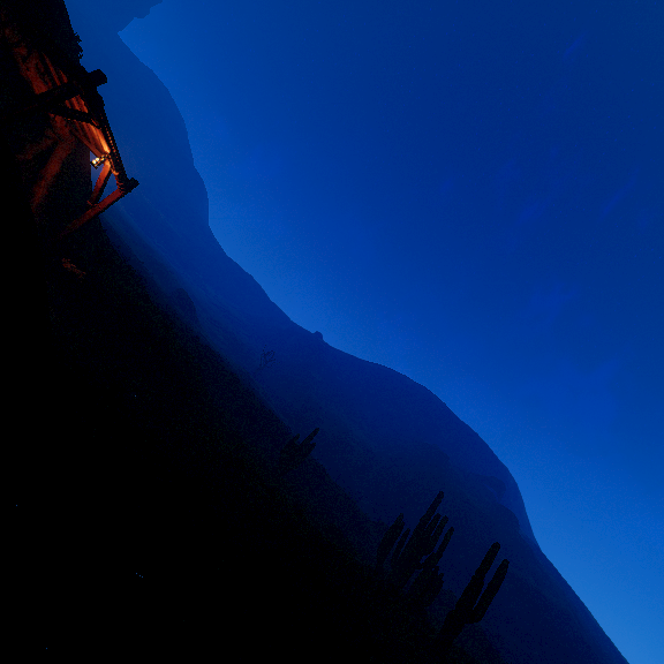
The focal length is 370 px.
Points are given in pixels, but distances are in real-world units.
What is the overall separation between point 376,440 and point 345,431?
1138 centimetres

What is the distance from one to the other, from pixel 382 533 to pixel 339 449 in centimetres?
2315

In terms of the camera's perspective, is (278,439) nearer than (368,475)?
Yes

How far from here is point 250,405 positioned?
31900mm

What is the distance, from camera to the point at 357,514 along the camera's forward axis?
33.2m

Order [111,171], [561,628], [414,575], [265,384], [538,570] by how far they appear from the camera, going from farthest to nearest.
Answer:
[265,384] > [538,570] > [561,628] > [414,575] > [111,171]

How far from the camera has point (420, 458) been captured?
64.6 metres

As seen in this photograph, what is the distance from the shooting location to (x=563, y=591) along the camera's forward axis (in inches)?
1979

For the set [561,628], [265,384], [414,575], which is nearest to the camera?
[414,575]

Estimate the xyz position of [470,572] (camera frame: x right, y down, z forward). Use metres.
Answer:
(16.54, 28.72, 42.50)

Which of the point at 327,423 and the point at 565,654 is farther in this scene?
the point at 327,423

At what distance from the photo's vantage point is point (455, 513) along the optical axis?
51.8m

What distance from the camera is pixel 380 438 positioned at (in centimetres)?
7316

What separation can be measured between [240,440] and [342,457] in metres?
37.6

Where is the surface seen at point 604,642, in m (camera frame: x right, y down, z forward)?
(40.08, 45.84, 51.50)

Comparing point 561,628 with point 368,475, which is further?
point 368,475

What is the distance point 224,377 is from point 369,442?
4390 centimetres

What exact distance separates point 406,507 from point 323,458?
13.2m

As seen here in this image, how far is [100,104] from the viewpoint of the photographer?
386 inches

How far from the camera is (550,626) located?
125ft

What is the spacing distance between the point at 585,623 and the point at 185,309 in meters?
74.5

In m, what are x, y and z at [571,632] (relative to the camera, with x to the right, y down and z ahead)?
(27.18, 34.25, 39.98)

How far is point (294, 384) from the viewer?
71518 mm
